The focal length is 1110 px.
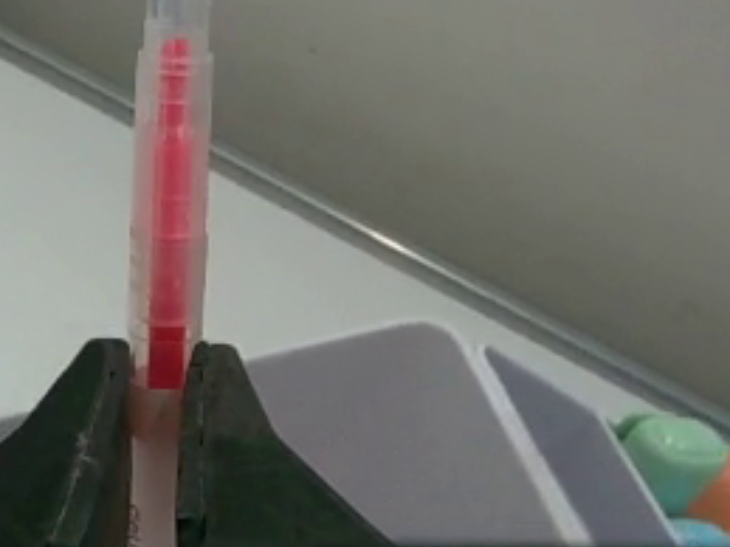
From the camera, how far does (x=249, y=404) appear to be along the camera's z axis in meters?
0.118

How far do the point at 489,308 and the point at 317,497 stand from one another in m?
0.419

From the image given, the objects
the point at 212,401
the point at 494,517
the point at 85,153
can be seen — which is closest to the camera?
the point at 212,401

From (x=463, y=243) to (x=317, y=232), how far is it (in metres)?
0.123

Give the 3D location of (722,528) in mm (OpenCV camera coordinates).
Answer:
(79, 57, 262)

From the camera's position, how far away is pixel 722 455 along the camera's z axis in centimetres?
24.8

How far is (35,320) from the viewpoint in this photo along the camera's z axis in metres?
0.354

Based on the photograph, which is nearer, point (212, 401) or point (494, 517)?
point (212, 401)

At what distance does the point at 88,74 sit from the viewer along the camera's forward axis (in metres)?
0.520

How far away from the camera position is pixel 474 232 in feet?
1.861

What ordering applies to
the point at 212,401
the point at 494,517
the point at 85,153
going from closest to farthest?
the point at 212,401 < the point at 494,517 < the point at 85,153

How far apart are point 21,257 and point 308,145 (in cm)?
21.6

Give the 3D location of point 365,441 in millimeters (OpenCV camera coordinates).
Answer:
(-1, 31, 211)

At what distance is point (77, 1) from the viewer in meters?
0.545

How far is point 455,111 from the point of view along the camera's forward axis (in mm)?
537

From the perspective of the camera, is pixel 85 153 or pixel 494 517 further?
pixel 85 153

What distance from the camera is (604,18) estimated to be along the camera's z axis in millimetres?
500

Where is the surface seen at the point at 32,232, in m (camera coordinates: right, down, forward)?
(-0.121, -0.015, 0.388)

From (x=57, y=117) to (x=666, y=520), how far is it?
0.305m

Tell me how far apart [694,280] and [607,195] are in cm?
6.0

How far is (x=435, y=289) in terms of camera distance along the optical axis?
18.73 inches

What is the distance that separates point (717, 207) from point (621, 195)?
0.042 meters
